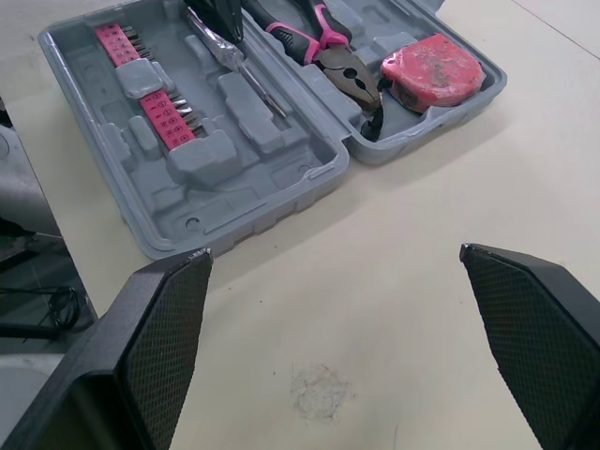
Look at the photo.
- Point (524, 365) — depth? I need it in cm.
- 7.5 centimeters.
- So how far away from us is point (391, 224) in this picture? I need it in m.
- 0.205 meters.
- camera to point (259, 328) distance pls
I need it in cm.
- 17.3 centimeters.
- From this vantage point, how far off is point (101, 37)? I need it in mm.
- 248 millimeters.
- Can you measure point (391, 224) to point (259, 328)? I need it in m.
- 0.091 meters.
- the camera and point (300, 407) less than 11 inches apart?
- Yes.
